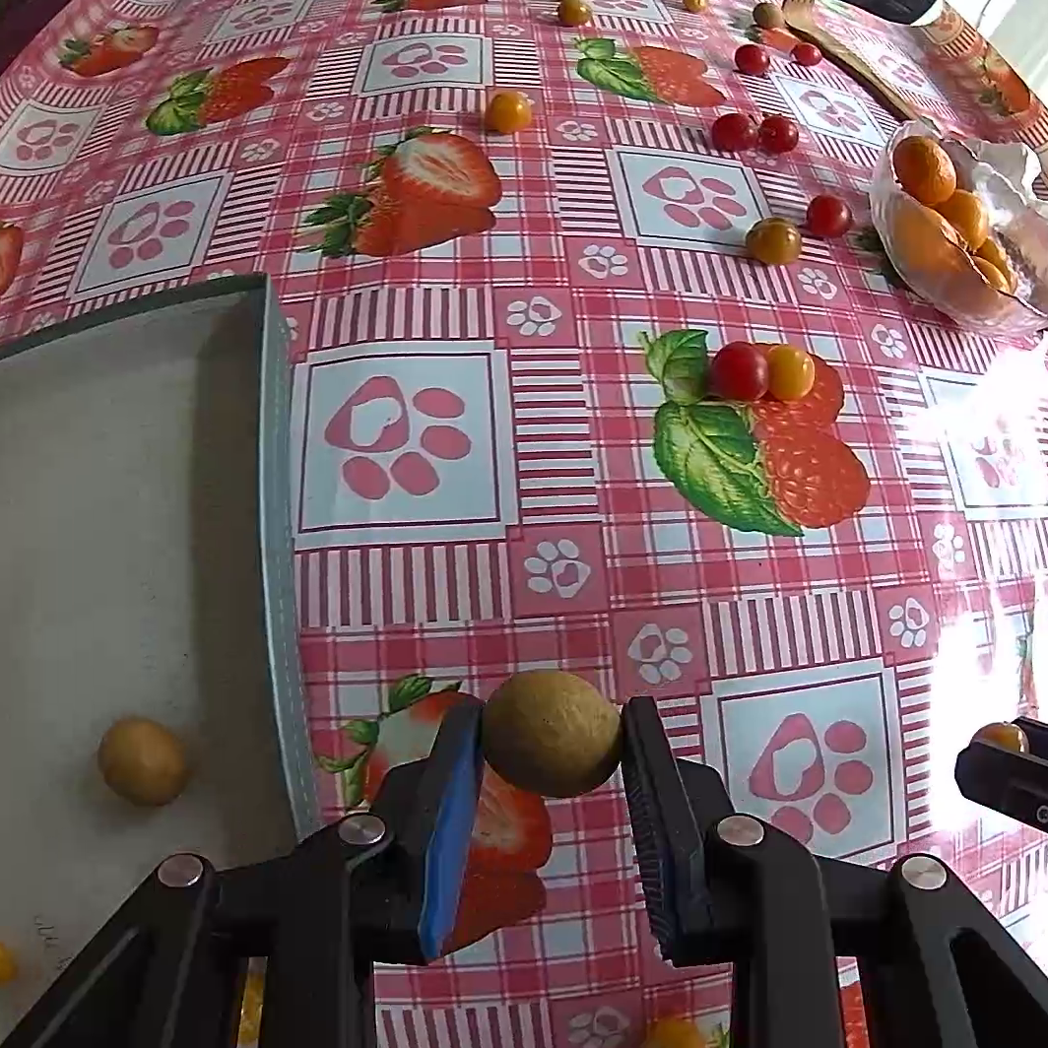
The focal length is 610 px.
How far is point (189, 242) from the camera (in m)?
0.205
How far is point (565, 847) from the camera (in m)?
0.165
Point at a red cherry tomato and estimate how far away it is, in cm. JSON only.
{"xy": [741, 372], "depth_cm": 19.6}
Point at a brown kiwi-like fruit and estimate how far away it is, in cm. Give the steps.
Position in the image: (549, 732)
Endpoints: (482, 733), (619, 733)
Size in pixels = 619 - 482 = 137 px
True size ~ 2.5 cm
Depth = focal length * true size / size in pixels = 610 * 2.5 / 137 = 11.1 cm
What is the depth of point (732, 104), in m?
0.267
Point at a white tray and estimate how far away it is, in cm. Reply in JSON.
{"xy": [62, 558], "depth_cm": 16.2}
